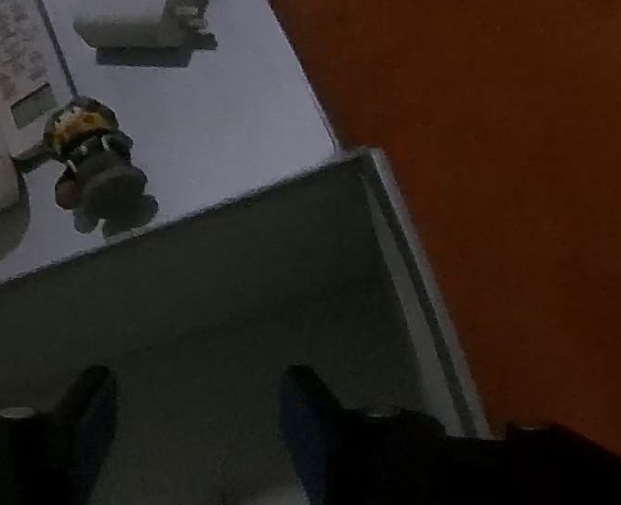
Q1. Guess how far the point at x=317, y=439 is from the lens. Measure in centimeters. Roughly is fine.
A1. In camera coordinates, the point at x=317, y=439 has a depth of 11 centimeters.

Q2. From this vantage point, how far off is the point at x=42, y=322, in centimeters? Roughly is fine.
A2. From the lens, the point at x=42, y=322 is about 24 centimeters away.

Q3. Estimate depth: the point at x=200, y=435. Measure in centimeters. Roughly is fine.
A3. The point at x=200, y=435 appears at a camera distance of 31 centimeters.

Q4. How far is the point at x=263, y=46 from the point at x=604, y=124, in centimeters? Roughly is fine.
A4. The estimated distance from the point at x=604, y=124 to the point at x=263, y=46 is 19 centimeters.

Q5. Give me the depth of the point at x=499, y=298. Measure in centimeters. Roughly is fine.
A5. Measured from the camera, the point at x=499, y=298 is 32 centimeters away.

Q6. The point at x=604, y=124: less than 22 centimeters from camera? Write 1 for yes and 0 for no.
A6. 0

